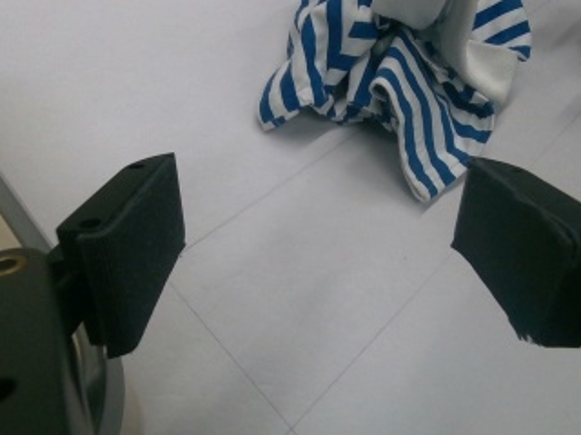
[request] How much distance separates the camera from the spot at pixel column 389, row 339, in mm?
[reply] Around 182 mm.
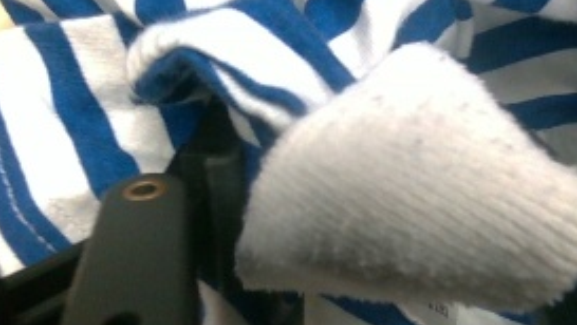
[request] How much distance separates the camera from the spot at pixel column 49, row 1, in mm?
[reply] Around 97 mm.
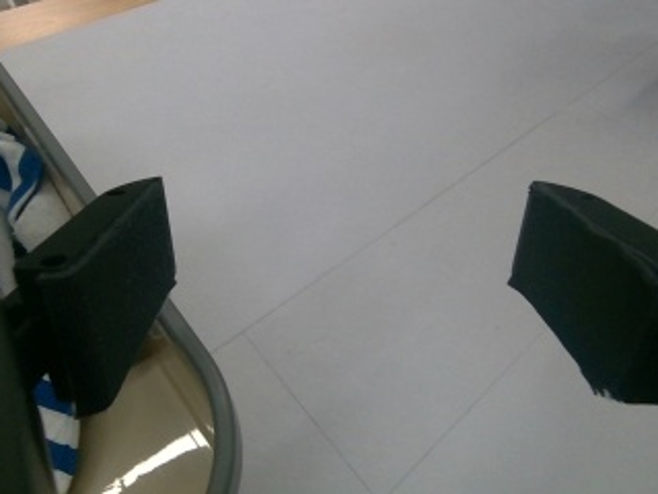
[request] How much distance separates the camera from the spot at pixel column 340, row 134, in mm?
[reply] Around 294 mm.
